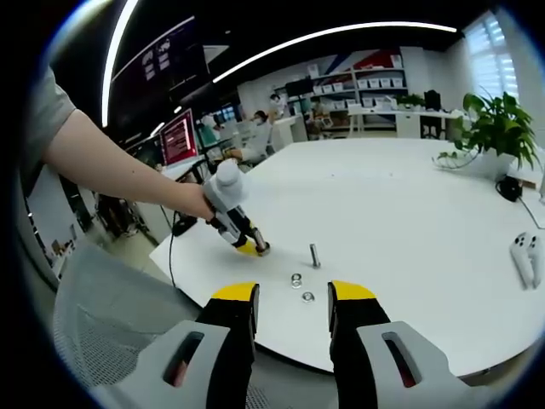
Which of the surface at <424, 147> and the surface at <413, 262> is the camera farther from?
The surface at <424, 147>.
Estimate the camera's range to the surface at <287, 247>.
Approx. 402 millimetres.
Check whether the distance from the camera to the stud seen at <315, 255> is below 220 millimetres.
No.
What's the depth to the surface at <266, 229>?
Approx. 480 millimetres.
Looking at this photo, what's the depth of the surface at <375, 95>?
Approx. 3820 millimetres.
Depth of the surface at <346, 205> from the viewer?
Approx. 481 millimetres.
